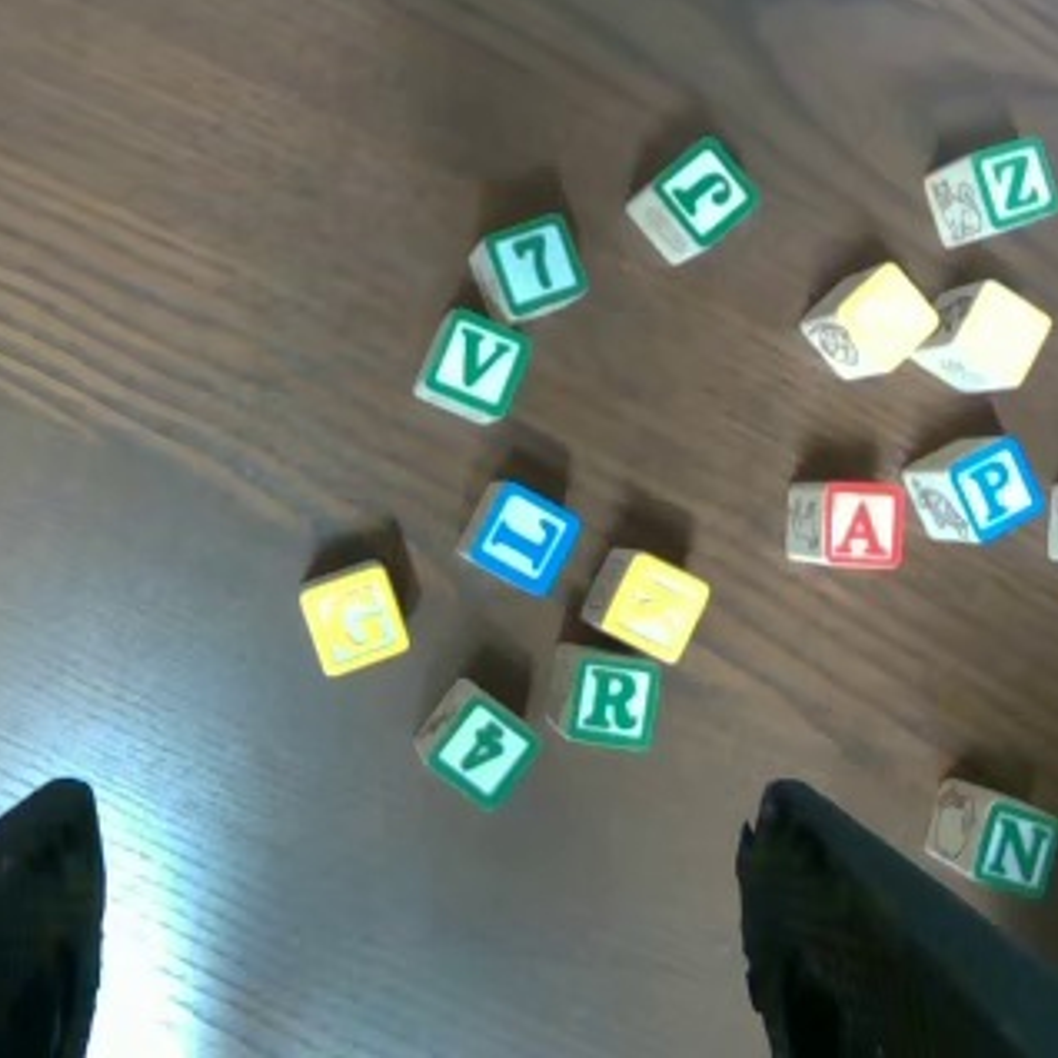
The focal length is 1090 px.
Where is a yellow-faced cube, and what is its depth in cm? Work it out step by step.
Location: (979, 354)
Edge pixels: (958, 386), (1007, 288)
Span in the image = √((1007 - 958)² + (386 - 288)²) = 110 px
Physical span ≈ 3.9 cm
Depth = focal length × physical span / span in the image = 1090 × 3.9 / 110 = 38.6 cm
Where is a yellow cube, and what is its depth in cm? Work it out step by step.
Location: (351, 607)
Edge pixels: (339, 572), (369, 663)
Span in the image = √((369 - 339)² + (663 - 572)²) = 96 px
Physical span ≈ 3.2 cm
Depth = focal length × physical span / span in the image = 1090 × 3.2 / 96 = 36.3 cm
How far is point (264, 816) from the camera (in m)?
0.387
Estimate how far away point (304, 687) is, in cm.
39.0
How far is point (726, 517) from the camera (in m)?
0.410
